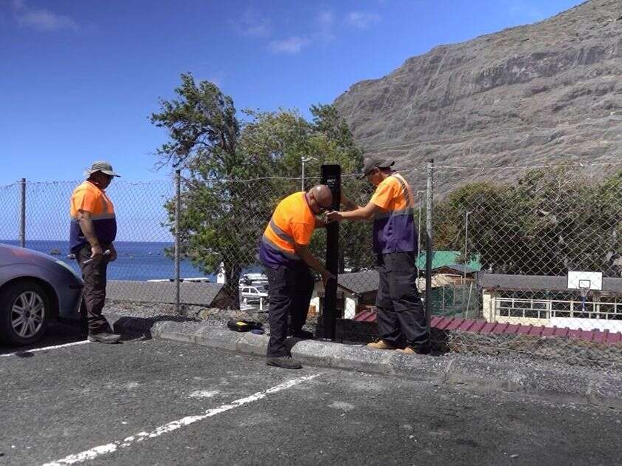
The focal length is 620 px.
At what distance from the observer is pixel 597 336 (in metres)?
5.96

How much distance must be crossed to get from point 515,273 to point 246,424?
20.5 meters

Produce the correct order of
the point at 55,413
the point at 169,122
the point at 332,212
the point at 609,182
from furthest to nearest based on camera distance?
1. the point at 169,122
2. the point at 609,182
3. the point at 332,212
4. the point at 55,413

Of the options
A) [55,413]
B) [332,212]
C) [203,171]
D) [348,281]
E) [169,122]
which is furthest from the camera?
[169,122]

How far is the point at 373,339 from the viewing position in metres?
6.69

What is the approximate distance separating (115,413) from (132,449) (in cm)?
70

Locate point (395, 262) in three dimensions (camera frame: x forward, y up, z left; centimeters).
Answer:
(568, -27, -77)

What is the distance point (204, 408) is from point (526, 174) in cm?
574

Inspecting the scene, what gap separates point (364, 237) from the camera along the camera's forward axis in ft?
45.8

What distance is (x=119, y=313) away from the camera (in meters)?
7.88

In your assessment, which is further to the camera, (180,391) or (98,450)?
(180,391)

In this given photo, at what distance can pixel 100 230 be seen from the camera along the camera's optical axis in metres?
6.32

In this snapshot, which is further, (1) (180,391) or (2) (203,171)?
(2) (203,171)

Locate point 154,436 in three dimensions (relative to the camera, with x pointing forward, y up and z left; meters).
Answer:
(3.88, -1.27, 0.98)

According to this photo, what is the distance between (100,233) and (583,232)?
624cm

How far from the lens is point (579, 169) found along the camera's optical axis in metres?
6.35

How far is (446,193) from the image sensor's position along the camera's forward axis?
80.0ft

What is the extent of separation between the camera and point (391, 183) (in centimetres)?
565

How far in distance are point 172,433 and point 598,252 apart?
11.1 meters

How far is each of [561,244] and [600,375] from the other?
567cm

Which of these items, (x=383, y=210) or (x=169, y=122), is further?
(x=169, y=122)

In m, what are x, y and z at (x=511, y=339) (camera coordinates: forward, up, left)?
(6.07, -1.04, -1.97)

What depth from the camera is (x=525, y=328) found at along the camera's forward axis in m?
6.39
